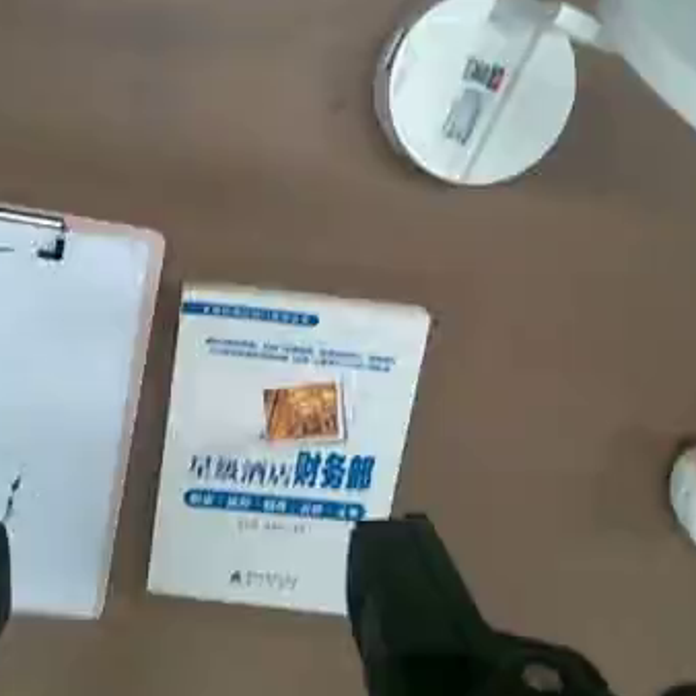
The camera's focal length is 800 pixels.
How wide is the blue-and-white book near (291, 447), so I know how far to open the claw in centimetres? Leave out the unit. 17.0
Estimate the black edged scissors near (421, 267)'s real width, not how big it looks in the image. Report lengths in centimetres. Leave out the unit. black edged scissors not visible
